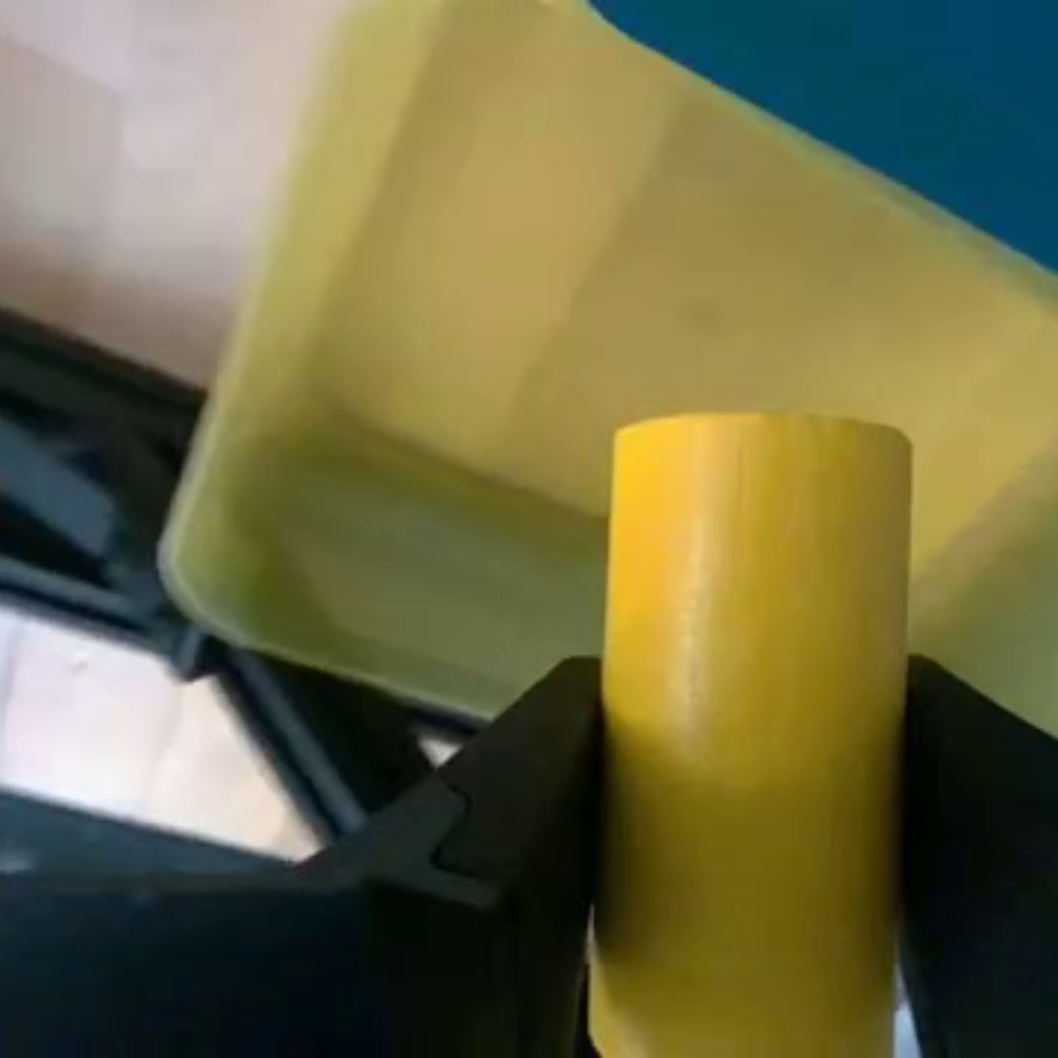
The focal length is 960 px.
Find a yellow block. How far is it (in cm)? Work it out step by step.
Pixel: (745, 956)
Edges: (609, 733), (897, 742)
Size in pixels = sqrt((897 - 609)**2 + (742 - 733)**2) = 288 px
True size ~ 2.5 cm
Distance from the camera = focal length * true size / size in pixels = 960 * 2.5 / 288 = 8.3 cm
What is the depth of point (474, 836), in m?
0.06
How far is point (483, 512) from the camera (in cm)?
23.8
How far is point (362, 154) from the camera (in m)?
0.19
